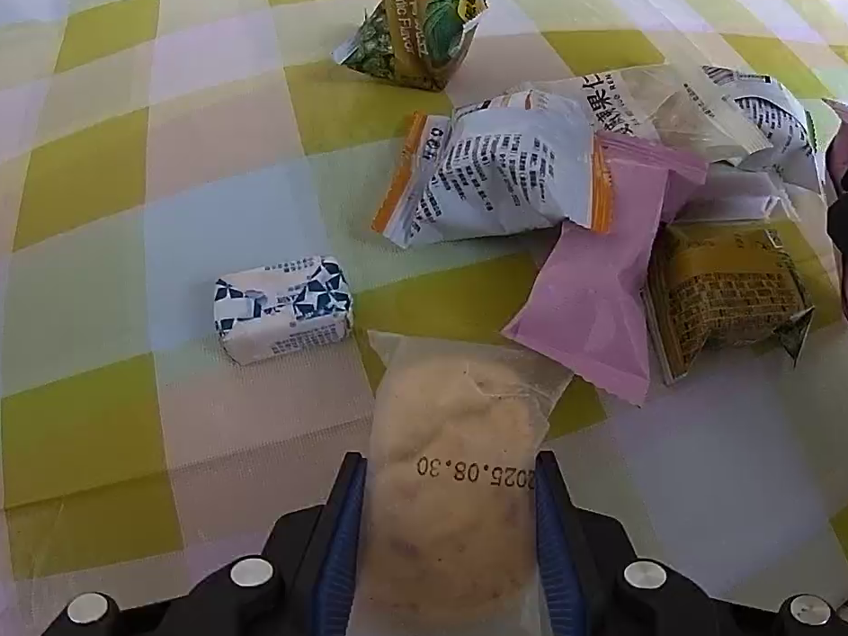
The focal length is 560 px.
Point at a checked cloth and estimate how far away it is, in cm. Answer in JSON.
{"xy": [89, 185], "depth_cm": 16.3}
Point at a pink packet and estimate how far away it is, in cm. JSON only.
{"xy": [602, 293], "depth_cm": 13.2}
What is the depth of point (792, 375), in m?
0.152
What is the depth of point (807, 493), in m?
0.135
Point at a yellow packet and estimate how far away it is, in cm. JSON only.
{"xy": [727, 293], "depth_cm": 13.8}
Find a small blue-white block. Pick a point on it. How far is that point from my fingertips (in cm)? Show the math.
Where the fingertips would meet: at (449, 477), depth ≈ 13.1 cm
Small blue-white block: at (284, 307), depth ≈ 13.2 cm
Ahead = object depth − fingertip depth = 13.2 − 13.1 = 0.1 cm
Right of the fingertips ≈ -4.0 cm
Down from the fingertips ≈ -4.1 cm
Distance = √(ahead² + right² + down²) = √(0.1² + (-4.0)² + (-4.1)²) = 5.7 cm
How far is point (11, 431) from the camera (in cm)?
12.2
